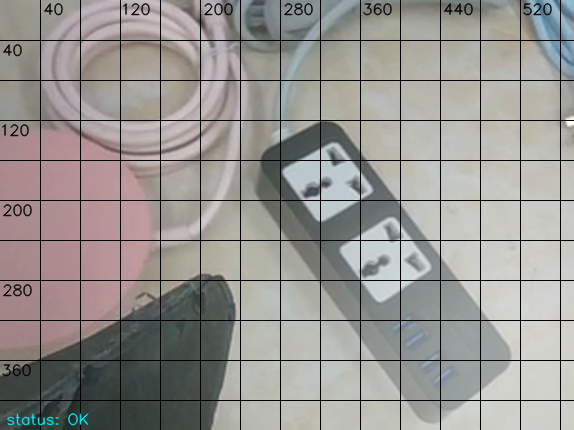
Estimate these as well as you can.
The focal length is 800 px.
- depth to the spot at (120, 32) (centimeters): 45
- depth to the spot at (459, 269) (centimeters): 43
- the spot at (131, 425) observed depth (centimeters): 11
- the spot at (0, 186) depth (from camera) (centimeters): 40
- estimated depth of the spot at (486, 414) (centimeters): 39
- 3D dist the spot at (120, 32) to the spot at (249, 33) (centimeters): 7
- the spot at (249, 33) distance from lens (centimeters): 47
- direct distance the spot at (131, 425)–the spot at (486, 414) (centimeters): 31
